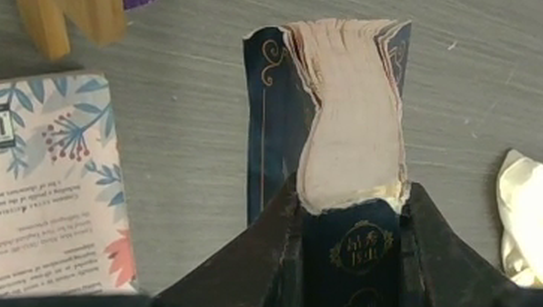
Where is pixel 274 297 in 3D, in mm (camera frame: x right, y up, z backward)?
(1, -19, -90)

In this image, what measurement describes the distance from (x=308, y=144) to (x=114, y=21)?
0.177m

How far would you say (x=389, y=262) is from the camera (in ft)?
0.392

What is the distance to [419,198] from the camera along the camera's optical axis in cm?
12.6

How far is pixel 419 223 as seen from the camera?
111 mm

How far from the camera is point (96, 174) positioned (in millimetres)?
378

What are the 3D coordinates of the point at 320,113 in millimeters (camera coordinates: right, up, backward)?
(11, 8, -133)

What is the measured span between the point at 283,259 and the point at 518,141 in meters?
0.587

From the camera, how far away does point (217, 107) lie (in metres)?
0.447

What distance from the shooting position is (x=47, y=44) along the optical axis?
1.164ft

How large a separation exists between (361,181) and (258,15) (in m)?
0.351

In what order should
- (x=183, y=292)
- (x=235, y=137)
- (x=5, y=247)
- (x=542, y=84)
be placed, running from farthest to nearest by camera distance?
(x=542, y=84), (x=235, y=137), (x=5, y=247), (x=183, y=292)

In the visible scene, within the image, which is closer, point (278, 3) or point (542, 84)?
point (278, 3)

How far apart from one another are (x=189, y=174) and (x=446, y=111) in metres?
0.252

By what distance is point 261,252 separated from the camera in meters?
0.101

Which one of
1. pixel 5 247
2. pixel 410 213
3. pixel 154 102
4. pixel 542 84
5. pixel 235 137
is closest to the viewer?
pixel 410 213

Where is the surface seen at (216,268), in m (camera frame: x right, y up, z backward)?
(-0.007, -0.016, -0.096)

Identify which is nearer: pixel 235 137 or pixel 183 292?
pixel 183 292

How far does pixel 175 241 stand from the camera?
1.452 ft

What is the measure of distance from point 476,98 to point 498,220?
13.0 centimetres

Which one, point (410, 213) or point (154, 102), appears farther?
point (154, 102)

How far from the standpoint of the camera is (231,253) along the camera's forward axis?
0.101 m

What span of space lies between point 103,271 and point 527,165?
411mm
